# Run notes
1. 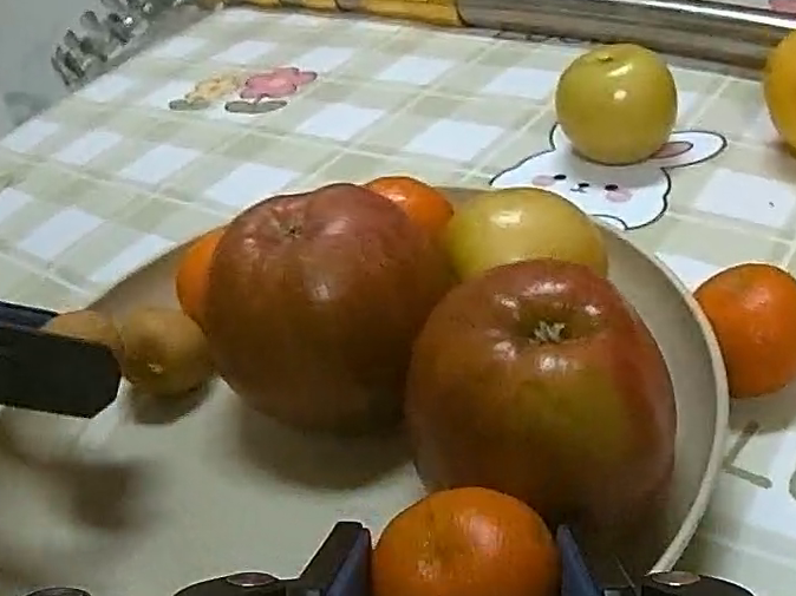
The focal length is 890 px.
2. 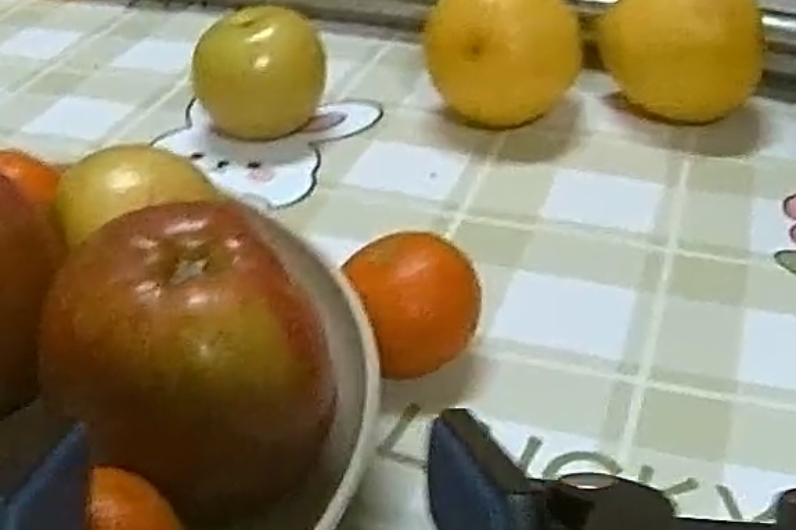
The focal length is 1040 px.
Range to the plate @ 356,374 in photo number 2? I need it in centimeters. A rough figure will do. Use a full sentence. Seen from the camera, the plate @ 356,374 in photo number 2 lies at a depth of 22 centimeters.
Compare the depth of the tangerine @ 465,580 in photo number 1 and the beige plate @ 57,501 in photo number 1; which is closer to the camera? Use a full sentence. From the camera's viewpoint, the closer of the tangerine @ 465,580 in photo number 1 and the beige plate @ 57,501 in photo number 1 is the tangerine.
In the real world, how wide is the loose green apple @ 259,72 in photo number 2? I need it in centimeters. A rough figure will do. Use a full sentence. To grasp the loose green apple @ 259,72 in photo number 2, the gripper must open about 5 centimeters.
